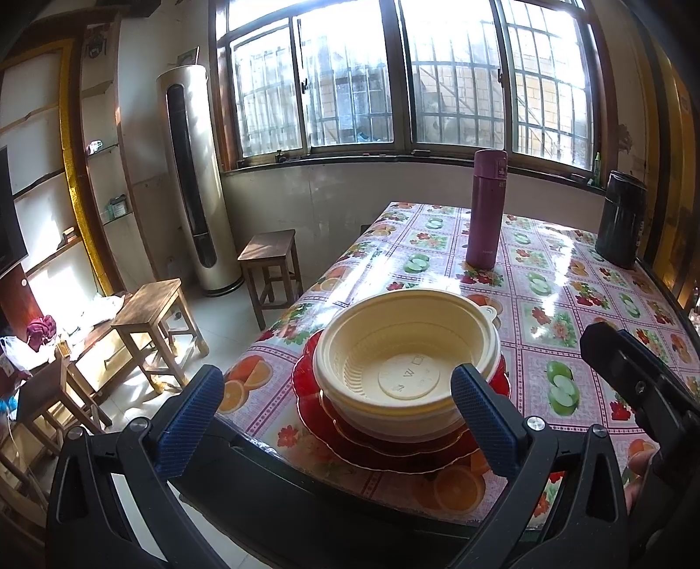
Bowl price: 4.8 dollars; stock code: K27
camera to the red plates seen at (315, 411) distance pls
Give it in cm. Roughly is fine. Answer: 21
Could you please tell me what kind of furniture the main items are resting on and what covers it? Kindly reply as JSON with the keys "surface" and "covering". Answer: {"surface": "table", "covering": "tablecloth with a fruit and flower pattern"}
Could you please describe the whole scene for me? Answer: A sunlit room has a table with a patterned cloth, holding a cream bowl on red scalloped dishes, a purple bottle and a dark container. Wooden stools stand on the floor nearby, with a tall pale floor-standing unit in the corner and wide barred windows along the wall. Dark gripper jaws with blue pads reach in at the bottom of the view.
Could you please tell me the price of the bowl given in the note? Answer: The bowl's price is 4.8 dollars.
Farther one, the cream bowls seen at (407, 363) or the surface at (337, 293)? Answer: surface at (337, 293)
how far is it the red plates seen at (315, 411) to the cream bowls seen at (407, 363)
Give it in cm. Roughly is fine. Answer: 9
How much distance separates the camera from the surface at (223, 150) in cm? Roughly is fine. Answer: 174
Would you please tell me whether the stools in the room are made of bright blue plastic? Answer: No, the stools are brown and look wooden.
